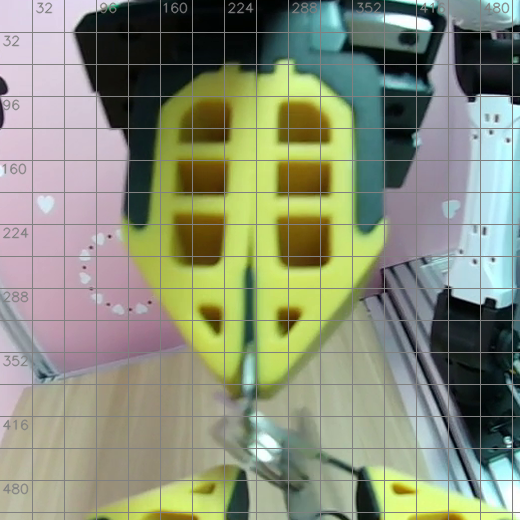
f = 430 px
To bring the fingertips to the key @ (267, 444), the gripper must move 1 cm left, 2 cm up and 0 cm back.
